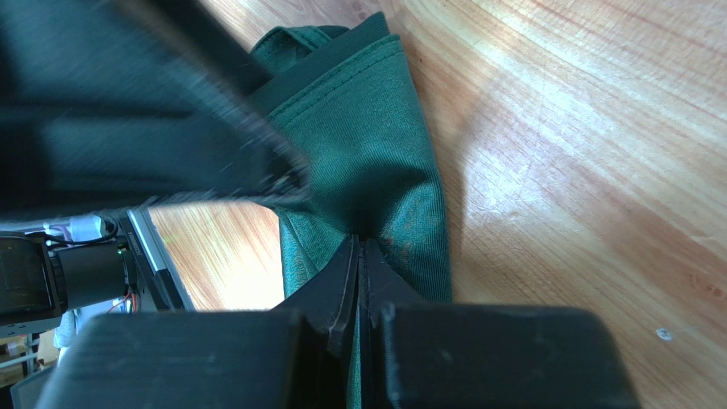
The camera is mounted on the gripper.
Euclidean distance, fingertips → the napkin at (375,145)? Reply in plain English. Close to 0.045m.
